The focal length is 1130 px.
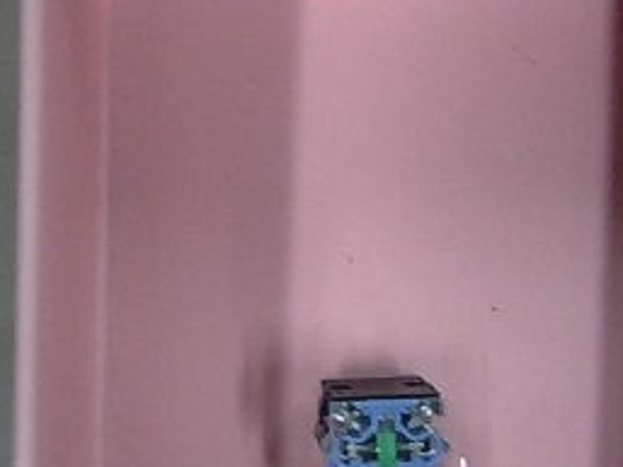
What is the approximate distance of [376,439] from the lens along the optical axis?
32.0 centimetres

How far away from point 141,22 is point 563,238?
14.4 cm

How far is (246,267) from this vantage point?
33.9 cm

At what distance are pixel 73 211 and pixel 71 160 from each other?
0.014 meters

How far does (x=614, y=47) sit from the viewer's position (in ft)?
1.135

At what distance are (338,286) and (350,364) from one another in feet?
0.080

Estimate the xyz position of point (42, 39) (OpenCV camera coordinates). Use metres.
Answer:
(-0.058, -0.042, 0.239)

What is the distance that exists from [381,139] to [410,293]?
4.8cm

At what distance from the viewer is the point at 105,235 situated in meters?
0.334

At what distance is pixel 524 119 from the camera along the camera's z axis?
0.345 metres

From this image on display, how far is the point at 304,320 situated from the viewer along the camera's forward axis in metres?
0.343

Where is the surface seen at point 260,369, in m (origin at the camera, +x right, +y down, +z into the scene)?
(-0.016, 0.041, 0.342)

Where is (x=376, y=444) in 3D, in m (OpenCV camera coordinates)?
(0.018, 0.060, 0.320)

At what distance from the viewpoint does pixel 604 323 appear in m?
0.354

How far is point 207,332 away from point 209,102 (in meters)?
0.069

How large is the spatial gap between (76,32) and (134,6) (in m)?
0.037

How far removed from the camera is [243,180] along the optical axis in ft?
1.104

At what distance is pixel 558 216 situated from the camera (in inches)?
13.75
